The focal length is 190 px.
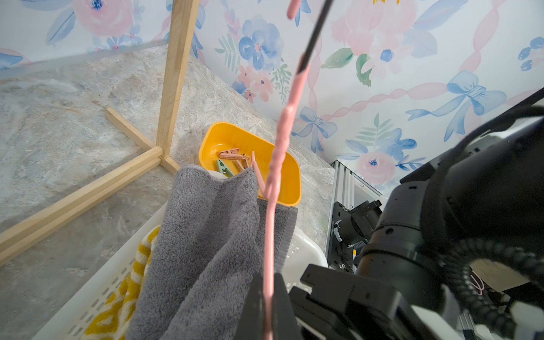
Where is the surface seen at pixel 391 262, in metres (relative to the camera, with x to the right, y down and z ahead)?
(0.077, 0.052, 0.118)

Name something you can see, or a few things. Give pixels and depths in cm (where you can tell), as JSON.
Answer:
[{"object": "striped towel", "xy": [126, 294], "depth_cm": 19.9}, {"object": "yellow bin", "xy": [217, 132], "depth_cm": 45.6}, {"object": "pink hanger", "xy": [282, 132]}]

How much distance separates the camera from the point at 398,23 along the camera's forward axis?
47.8 centimetres

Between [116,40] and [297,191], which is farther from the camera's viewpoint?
[116,40]

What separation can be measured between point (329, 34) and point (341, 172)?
16.98 inches

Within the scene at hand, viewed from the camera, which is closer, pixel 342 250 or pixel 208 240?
pixel 208 240

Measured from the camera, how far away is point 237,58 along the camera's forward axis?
67.6 cm

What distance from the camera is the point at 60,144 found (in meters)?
0.32

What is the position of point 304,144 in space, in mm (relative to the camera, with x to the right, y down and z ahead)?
(151, -108, 781)

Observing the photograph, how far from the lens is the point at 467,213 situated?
0.10 m

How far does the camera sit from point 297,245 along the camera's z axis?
1.106ft

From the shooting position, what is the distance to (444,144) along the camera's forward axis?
605mm

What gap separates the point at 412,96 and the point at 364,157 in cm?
23.3

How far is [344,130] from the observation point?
0.69m

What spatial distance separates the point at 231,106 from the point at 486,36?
2.156ft

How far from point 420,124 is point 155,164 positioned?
74.1cm

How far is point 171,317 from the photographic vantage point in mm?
168

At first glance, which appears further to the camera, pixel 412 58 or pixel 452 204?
pixel 412 58
